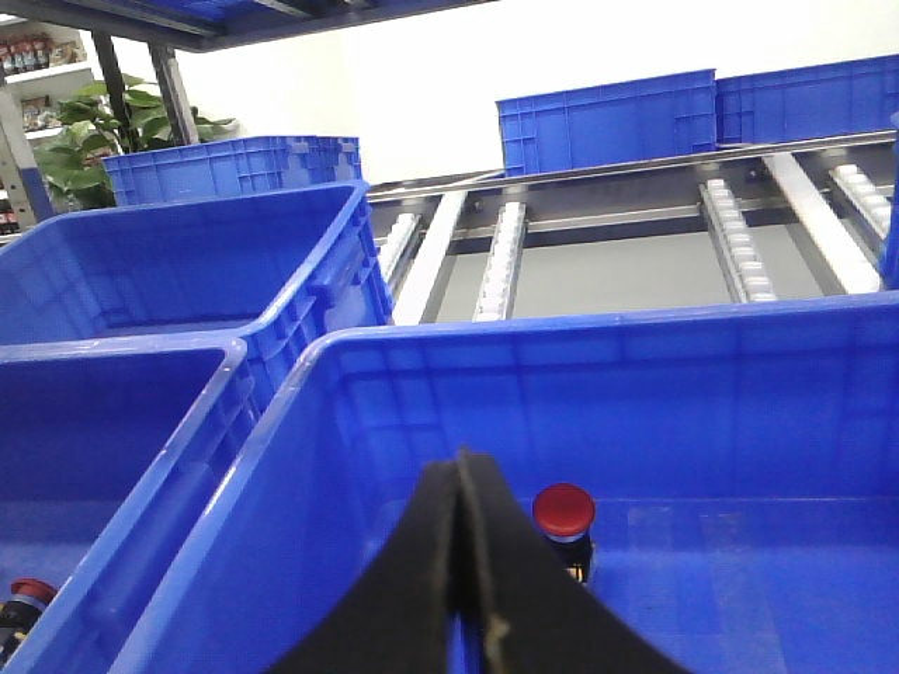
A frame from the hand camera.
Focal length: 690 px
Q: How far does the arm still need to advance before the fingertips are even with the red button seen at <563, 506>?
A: 267 millimeters from the fingertips.
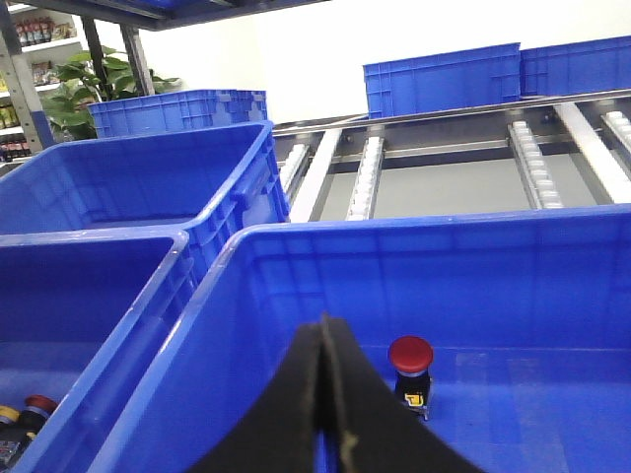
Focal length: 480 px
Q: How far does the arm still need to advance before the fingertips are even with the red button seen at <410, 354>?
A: 263 millimeters from the fingertips.
